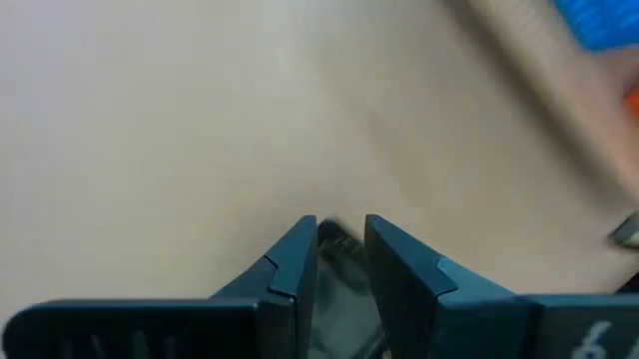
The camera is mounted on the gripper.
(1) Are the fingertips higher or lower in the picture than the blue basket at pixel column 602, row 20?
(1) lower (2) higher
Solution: (1)
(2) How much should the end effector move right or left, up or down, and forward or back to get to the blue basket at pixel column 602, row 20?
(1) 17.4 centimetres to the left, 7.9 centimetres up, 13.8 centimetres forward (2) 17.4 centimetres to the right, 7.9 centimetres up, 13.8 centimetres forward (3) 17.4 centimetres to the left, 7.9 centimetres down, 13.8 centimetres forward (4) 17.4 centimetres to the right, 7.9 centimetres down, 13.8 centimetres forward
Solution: (2)
